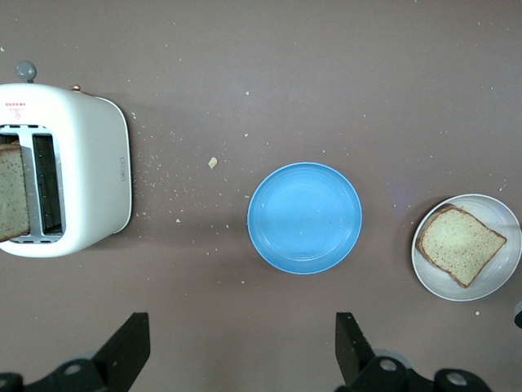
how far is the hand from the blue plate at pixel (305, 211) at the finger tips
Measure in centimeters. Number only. 40.8
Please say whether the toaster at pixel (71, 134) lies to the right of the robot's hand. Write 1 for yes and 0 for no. 0
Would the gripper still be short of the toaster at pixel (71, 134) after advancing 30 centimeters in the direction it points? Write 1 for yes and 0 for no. 0
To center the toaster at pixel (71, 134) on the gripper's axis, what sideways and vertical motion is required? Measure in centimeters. left by 22.7, then up by 12.2
